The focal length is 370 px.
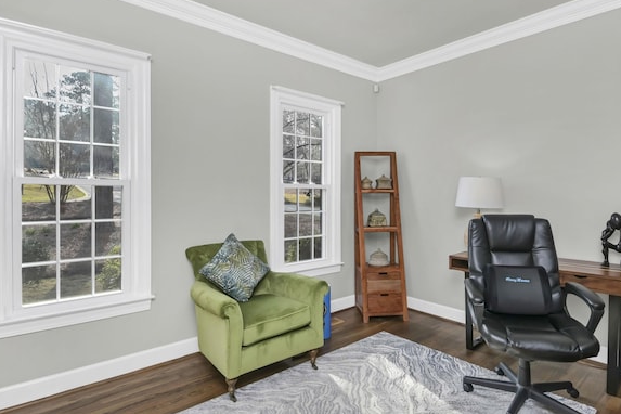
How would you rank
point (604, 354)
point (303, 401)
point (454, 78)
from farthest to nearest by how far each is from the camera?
point (454, 78), point (604, 354), point (303, 401)

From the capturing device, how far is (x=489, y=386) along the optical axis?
2.34m

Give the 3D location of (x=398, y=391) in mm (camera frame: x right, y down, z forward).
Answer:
(586, 1231, 2472)

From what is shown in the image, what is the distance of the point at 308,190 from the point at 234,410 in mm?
2262

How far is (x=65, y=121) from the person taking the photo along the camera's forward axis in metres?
2.51

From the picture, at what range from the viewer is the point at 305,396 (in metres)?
2.41

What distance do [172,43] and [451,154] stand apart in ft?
9.23

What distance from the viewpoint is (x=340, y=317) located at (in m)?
3.93

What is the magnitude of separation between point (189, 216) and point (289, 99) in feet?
5.03

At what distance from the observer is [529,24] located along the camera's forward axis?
313 cm

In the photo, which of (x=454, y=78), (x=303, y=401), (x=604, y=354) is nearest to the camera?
(x=303, y=401)

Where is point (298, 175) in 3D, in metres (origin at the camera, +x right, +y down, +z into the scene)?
(-0.12, -0.34, 3.87)

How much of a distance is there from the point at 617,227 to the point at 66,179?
390cm

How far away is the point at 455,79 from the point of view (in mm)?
3717

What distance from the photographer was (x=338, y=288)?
416cm

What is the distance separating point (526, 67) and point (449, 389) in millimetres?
2751

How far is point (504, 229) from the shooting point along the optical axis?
8.51 ft

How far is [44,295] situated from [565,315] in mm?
3387

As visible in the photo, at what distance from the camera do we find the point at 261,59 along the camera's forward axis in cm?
341

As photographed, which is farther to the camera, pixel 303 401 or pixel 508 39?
pixel 508 39

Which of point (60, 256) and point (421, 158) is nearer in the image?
point (60, 256)

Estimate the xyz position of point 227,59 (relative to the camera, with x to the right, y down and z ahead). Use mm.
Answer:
(-728, -1293, 3189)

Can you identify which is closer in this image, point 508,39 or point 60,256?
point 60,256
